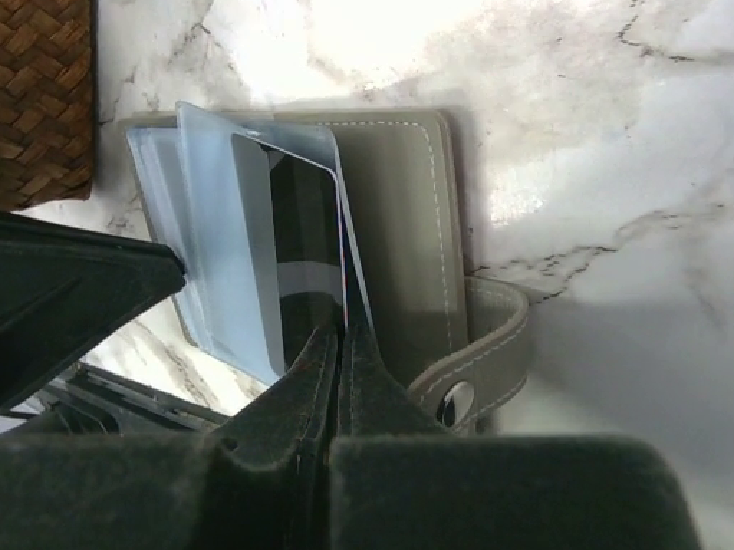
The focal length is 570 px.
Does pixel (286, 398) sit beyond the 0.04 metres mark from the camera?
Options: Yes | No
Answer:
Yes
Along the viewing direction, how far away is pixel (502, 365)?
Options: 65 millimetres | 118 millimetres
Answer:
118 millimetres
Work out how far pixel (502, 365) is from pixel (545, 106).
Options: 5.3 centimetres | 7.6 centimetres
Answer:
5.3 centimetres
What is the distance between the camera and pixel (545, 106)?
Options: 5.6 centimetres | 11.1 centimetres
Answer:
11.1 centimetres
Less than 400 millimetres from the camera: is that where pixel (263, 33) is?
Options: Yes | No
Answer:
Yes
